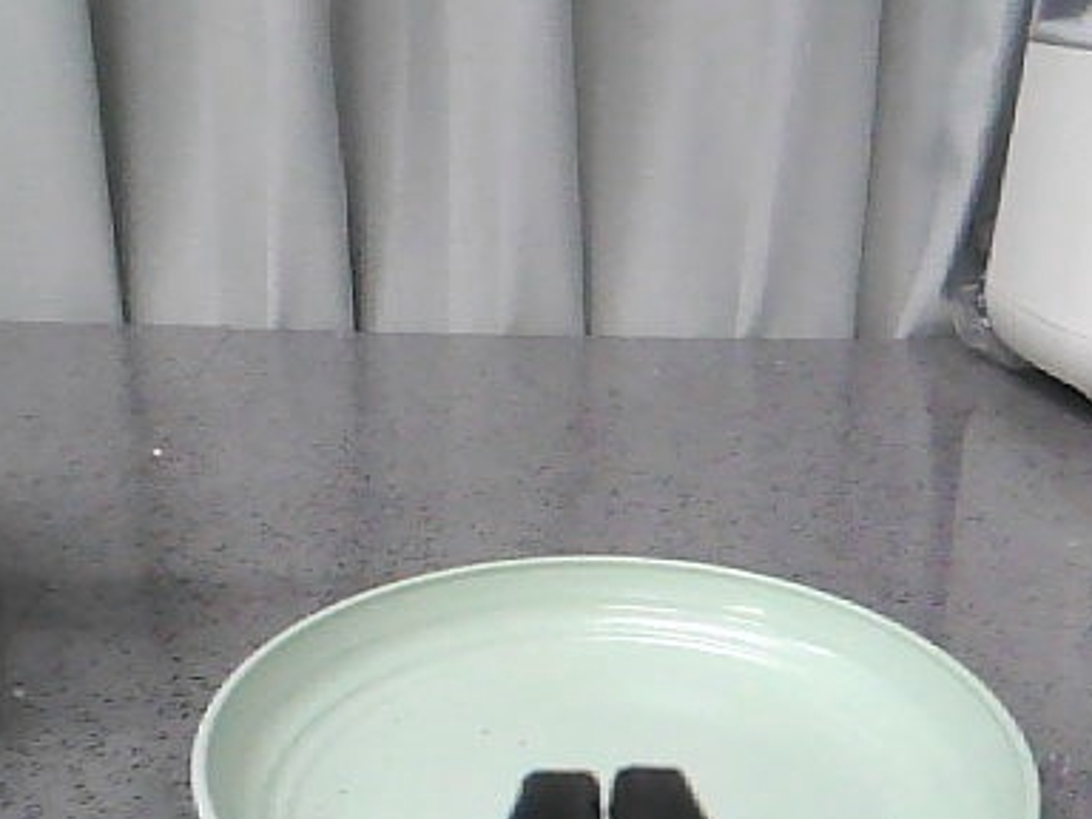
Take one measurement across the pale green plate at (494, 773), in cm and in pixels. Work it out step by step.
Real size ~ 19.3 cm
Edges: (194, 765), (1035, 790)
Apparent size = sqrt((1035 - 194)**2 + (790 - 765)**2) = 841 px
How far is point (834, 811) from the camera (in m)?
0.353
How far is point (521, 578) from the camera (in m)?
0.430
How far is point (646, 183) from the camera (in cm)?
78.3
